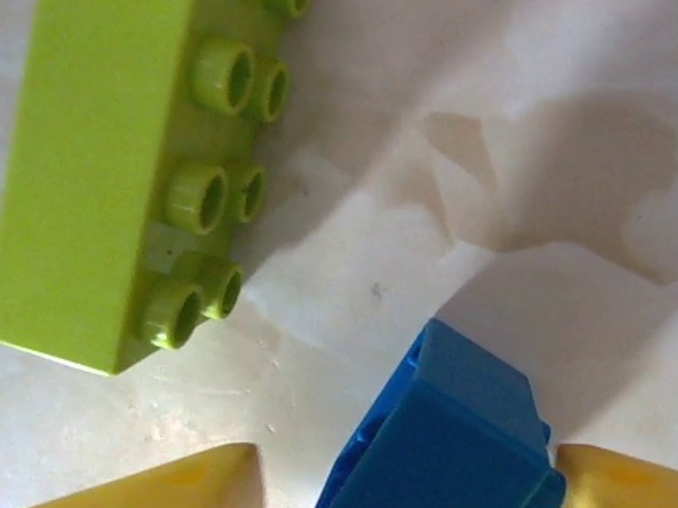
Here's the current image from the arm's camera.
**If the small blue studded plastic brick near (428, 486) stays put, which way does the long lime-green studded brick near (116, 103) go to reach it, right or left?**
right

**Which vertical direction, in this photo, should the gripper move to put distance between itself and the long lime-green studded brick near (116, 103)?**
down

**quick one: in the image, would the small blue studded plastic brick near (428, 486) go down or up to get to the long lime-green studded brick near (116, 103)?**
up

